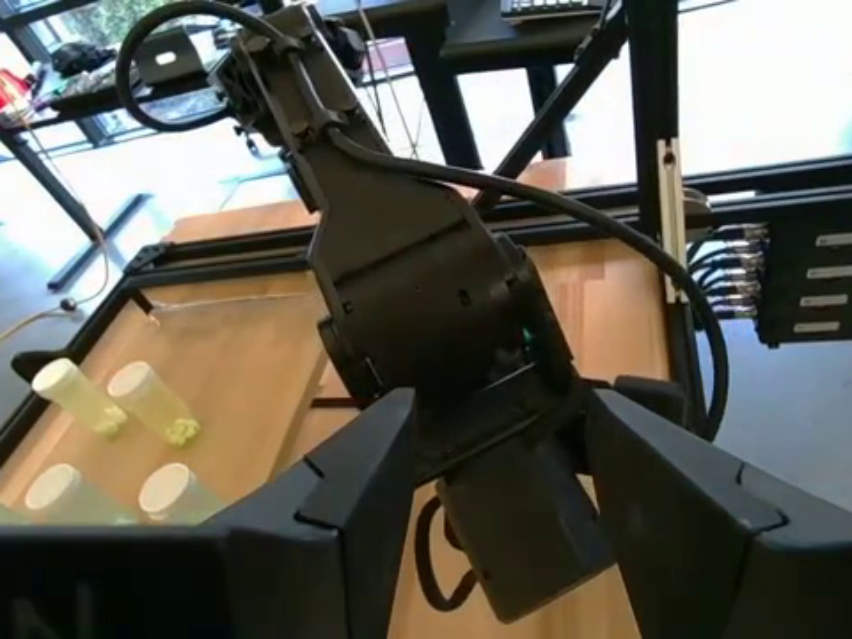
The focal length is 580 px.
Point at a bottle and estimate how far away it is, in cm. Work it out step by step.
Position in the image: (63, 384)
Endpoints: (42, 369), (123, 423)
Apparent span = sqrt((123 - 42)^2 + (423 - 369)^2) = 97 px
Real span ≈ 6.4 cm
Depth = focal length * real span / apparent span = 580 * 6.4 / 97 = 38.3 cm
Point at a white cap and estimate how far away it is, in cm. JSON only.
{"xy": [169, 481], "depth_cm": 27.9}
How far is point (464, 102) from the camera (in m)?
1.102
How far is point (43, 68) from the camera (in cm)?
249.8
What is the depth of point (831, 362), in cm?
135.9
